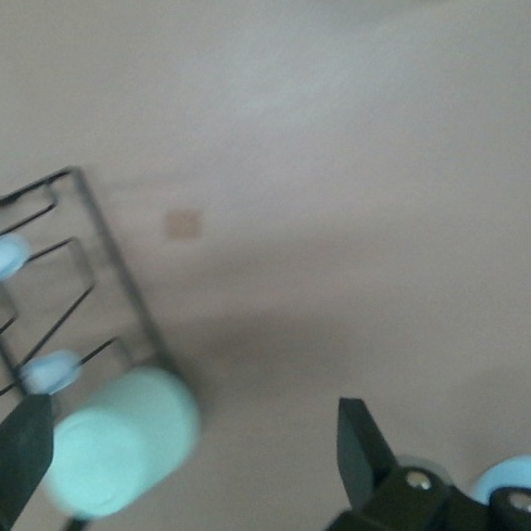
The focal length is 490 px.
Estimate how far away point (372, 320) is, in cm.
39.1
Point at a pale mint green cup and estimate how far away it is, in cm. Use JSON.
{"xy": [134, 431], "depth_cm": 32.6}
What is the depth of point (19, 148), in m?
0.394
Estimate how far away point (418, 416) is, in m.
0.398
